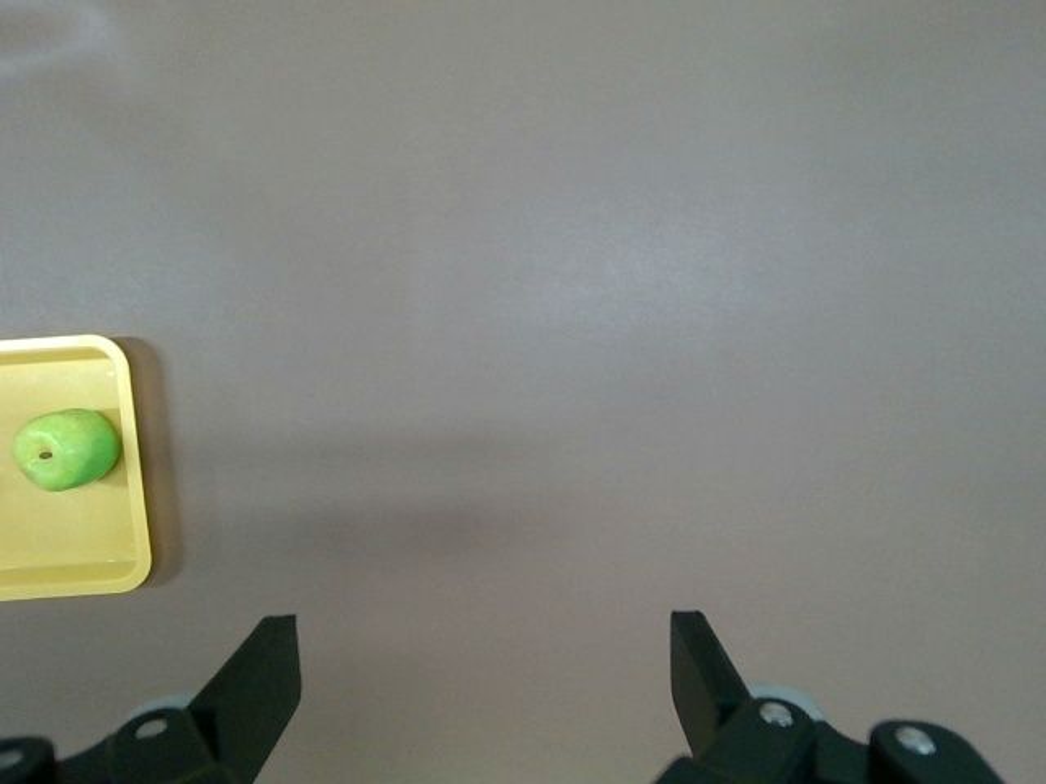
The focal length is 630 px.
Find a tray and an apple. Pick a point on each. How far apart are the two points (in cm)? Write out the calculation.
Tray: pixel (67, 547), depth ≈ 66.5 cm
Apple: pixel (67, 449), depth ≈ 58.2 cm
Offset in the image plane ≈ 12.7 cm
Depth offset = 66.5 - 58.2 = 8.3 cm
Straight-line distance = √(offset in the image plane² + depth offset²) = √(12.7² + 8.3²) = 15.2 cm
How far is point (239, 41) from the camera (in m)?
0.621
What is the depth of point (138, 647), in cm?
68.0
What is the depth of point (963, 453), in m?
0.644
